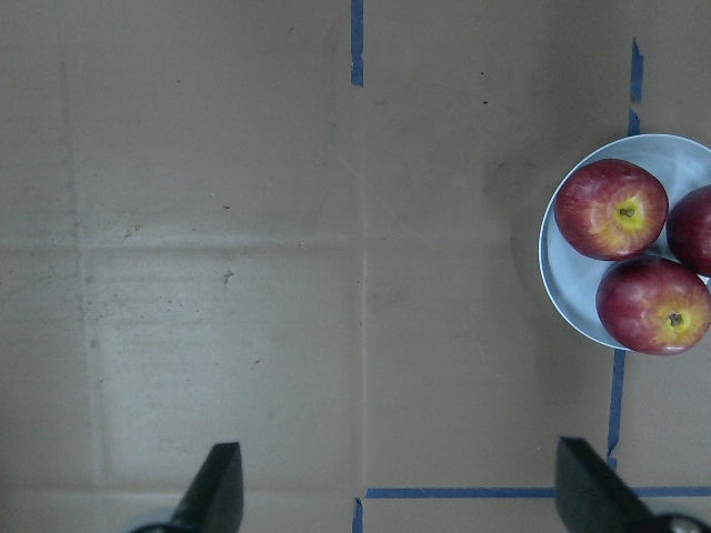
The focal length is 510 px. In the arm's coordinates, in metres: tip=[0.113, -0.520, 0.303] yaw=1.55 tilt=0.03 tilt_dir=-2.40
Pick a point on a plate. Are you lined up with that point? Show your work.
Plate: pixel (680, 161)
Going straight down, the gripper lands at: (379, 306)
Gap right in the image ~ 0.258 m
Gap up in the image ~ 0.123 m
Image right, in the arm's axes = (cos(yaw), sin(yaw)) = (cos(1.55), sin(1.55)) = (0.021, 1.000)
Image up, in the arm's axes = (-sin(yaw), cos(yaw)) = (-1.000, 0.021)
Move = gap right * image right + gap up * image up = 0.258 * (0.021, 1.000) + 0.123 * (-1.000, 0.021) = (-0.118, 0.261) m
Target = tip + move = (0.113, -0.520) + (-0.118, 0.261) = (-0.005, -0.259) m
Length of the move = sqrt((-0.118)**2 + 0.261**2) = 0.286 m
Lined up (within 0.02 m)? 0.286 >= 0.02, so no
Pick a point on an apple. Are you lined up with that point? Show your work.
Apple: pixel (611, 205)
Going straight down, the gripper lands at: (379, 306)
Gap right in the image ~ 0.171 m
Gap up in the image ~ 0.085 m
Image right, in the arm's axes = (cos(yaw), sin(yaw)) = (cos(1.55), sin(1.55)) = (0.021, 1.000)
Image up, in the arm's axes = (-sin(yaw), cos(yaw)) = (-1.000, 0.021)
Move = gap right * image right + gap up * image up = 0.171 * (0.021, 1.000) + 0.085 * (-1.000, 0.021) = (-0.081, 0.173) m
Target = tip + move = (0.113, -0.520) + (-0.081, 0.173) = (0.032, -0.347) m
Length of the move = sqrt((-0.081)**2 + 0.173**2) = 0.191 m
Lined up (within 0.02 m)? 0.191 >= 0.02, so no
